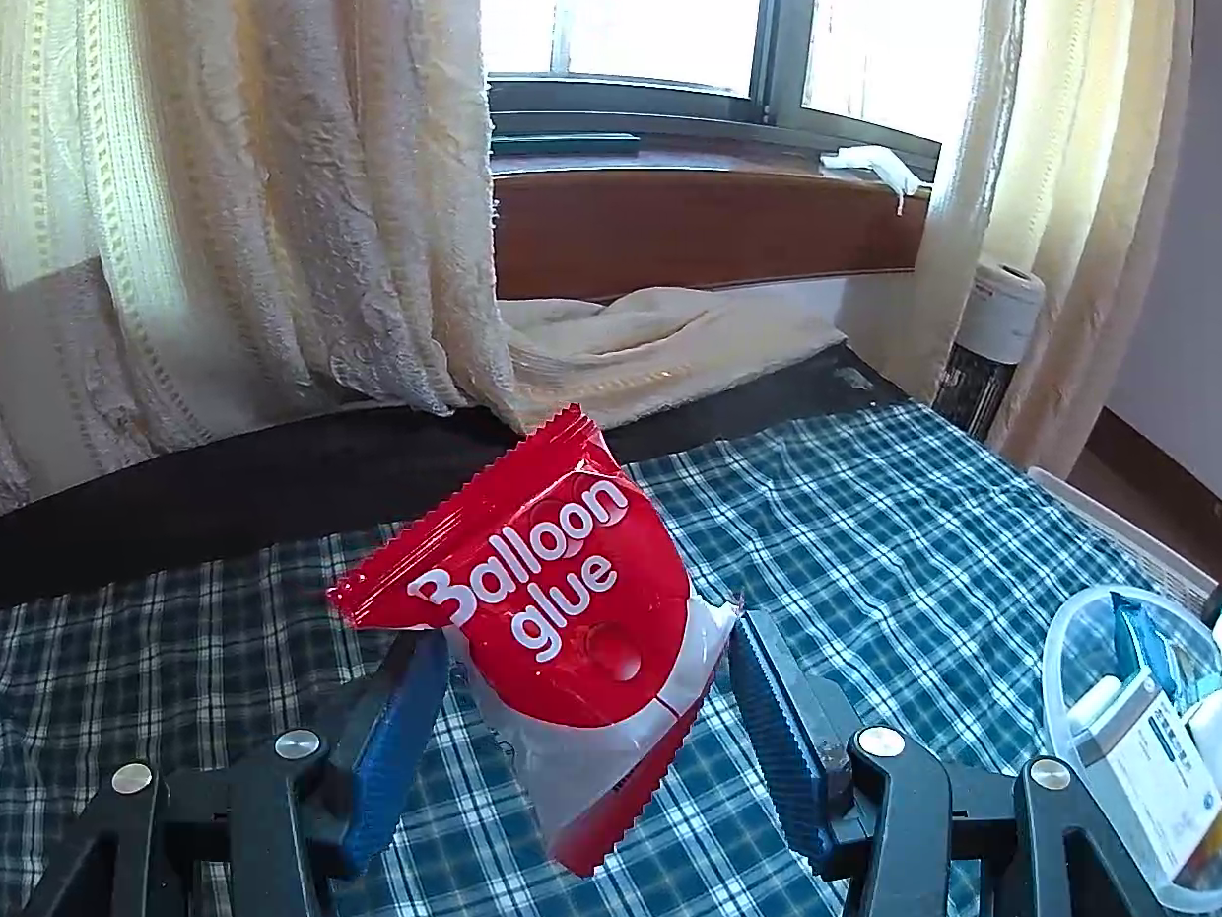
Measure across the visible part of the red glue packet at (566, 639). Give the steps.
Real size ≈ 4.9 cm
Edges: (481, 713), (674, 547)
Size in the image = √((674 − 481)² + (713 − 547)²) = 255 px
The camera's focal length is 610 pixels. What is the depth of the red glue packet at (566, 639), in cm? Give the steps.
Depth = focal length × real size / size in the image = 610 × 4.9 / 255 = 11.7 cm
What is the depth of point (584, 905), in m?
0.186
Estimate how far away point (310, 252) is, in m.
0.259
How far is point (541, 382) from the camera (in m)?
0.399
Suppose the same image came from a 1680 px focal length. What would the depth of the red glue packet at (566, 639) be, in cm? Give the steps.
Depth = focal length × real size / size in the image = 1680 × 4.9 / 255 = 32.3 cm
